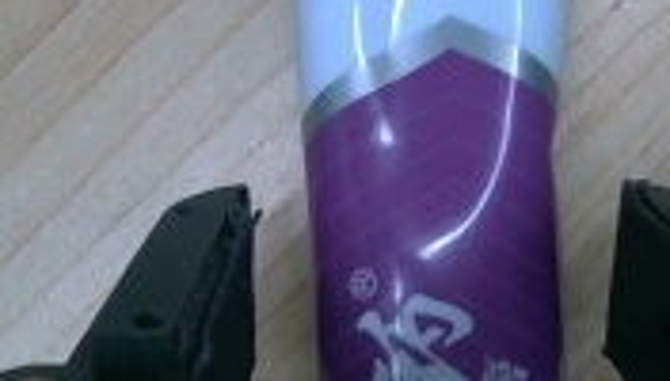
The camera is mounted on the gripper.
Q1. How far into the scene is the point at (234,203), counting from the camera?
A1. 9.2 centimeters

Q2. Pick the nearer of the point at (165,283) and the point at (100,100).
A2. The point at (165,283)

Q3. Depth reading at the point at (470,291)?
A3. 9.4 centimeters

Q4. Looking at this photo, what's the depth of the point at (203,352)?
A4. 7.6 centimeters

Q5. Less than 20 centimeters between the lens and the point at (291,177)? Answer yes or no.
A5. Yes

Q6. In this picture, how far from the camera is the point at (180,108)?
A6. 12.3 centimeters

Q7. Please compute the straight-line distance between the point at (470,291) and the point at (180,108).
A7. 5.3 centimeters

